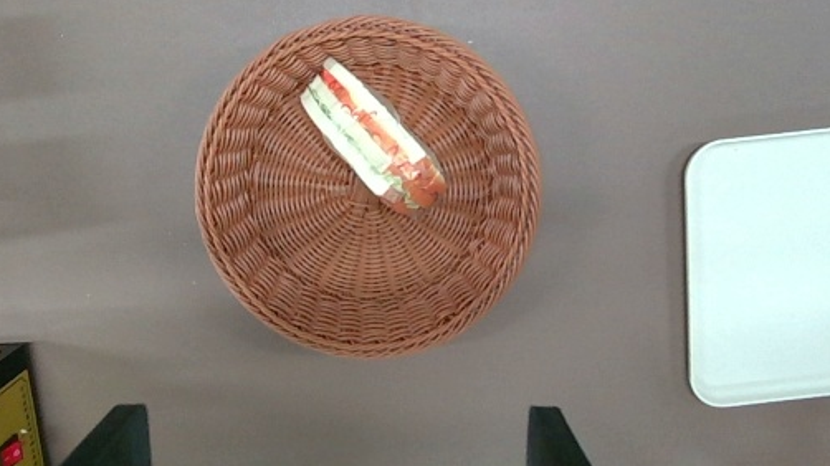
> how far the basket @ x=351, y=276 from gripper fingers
43.9 centimetres
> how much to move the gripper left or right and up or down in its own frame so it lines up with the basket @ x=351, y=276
left 2.3 centimetres, then down 8.2 centimetres
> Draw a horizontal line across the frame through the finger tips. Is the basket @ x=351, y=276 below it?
no
